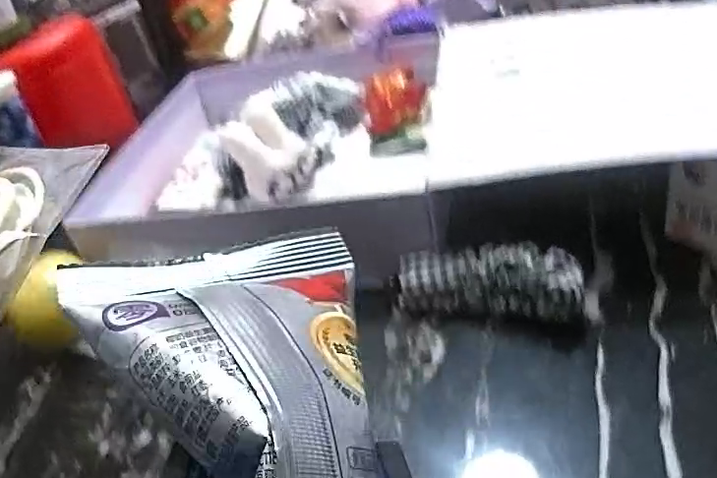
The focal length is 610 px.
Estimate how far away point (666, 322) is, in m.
0.244
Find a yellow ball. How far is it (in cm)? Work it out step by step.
Position in the image: (33, 312)
Edge pixels: (38, 348), (46, 251)
Span in pixels = √((46 - 38)² + (348 - 251)²) = 97 px
Actual span ≈ 5.6 cm
Depth = focal length × actual span / span in pixels = 610 × 5.6 / 97 = 35.2 cm
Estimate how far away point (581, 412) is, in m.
0.227
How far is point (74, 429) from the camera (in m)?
0.303
